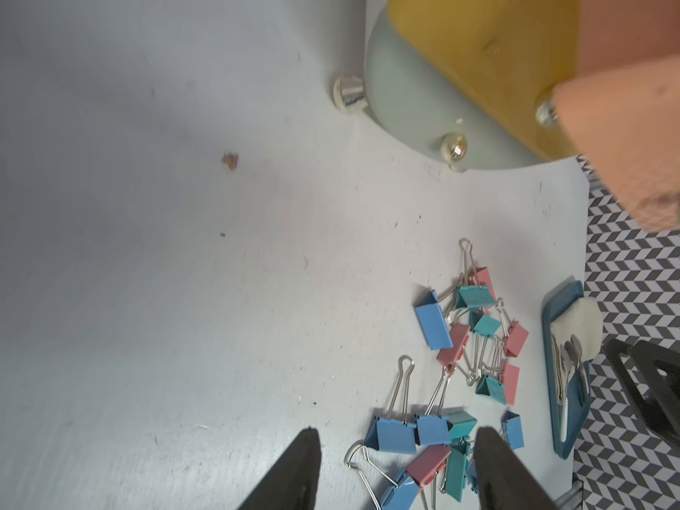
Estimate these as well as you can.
Q1. I need to know which of the surface at (83, 478) and the surface at (394, 103) is farther from the camera.
A1. The surface at (394, 103).

Q2. Estimate how far from the lens the surface at (452, 471) is.
A2. About 29.4 cm.

Q3. Give the 3D distance separating the surface at (83, 478) and the surface at (452, 471).
A3. About 31.3 cm.

Q4. I'm checking: the surface at (226, 466) further than 10 cm from the camera? (Y/N)
A4. Y.

